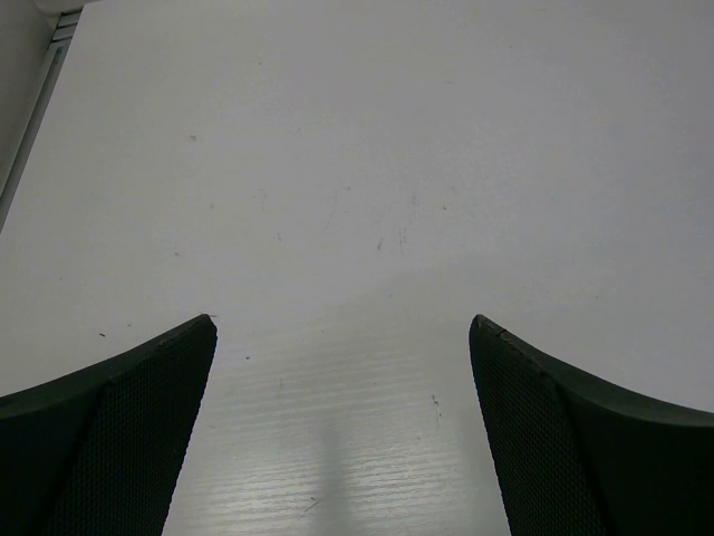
Input: At what distance from the camera does the point at column 249, row 231 appear, in millimetres? Roughly is fine.
Output: Roughly 301 millimeters.
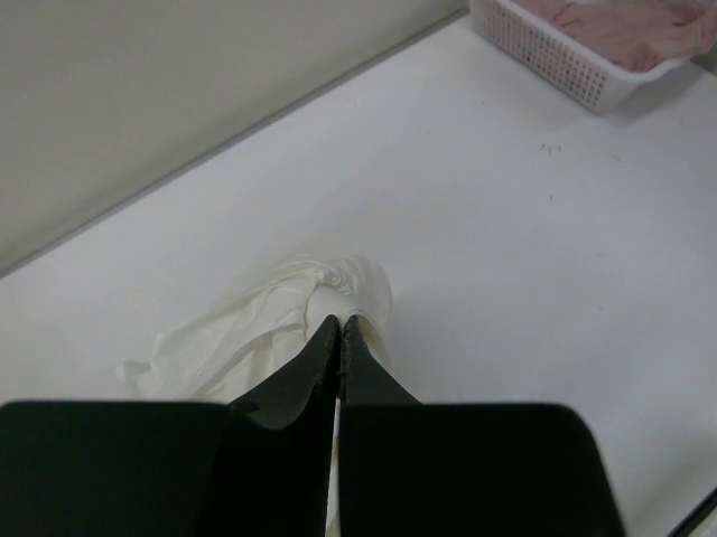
Input: At what distance from the camera does the point at column 143, row 148 appear, in millimetres? Roughly is fine.
Output: Roughly 592 millimeters.
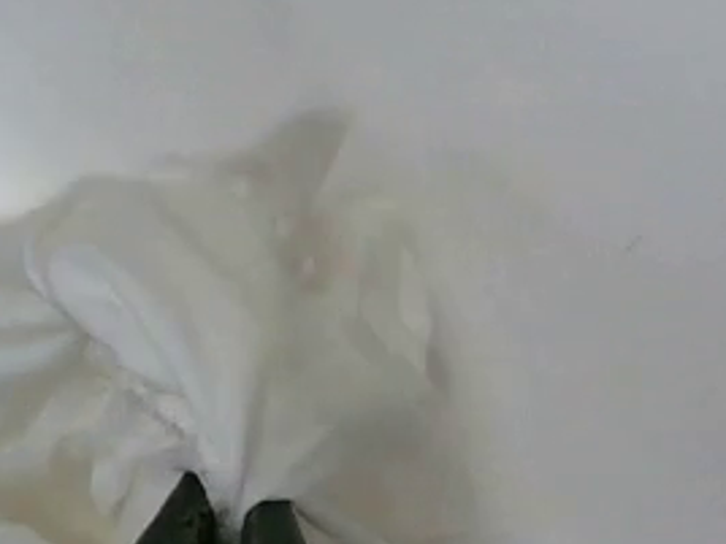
Input: At what distance from the camera does the point at column 586, row 174 appear, in millimetres? Roughly is fine.
Output: Roughly 495 millimeters.
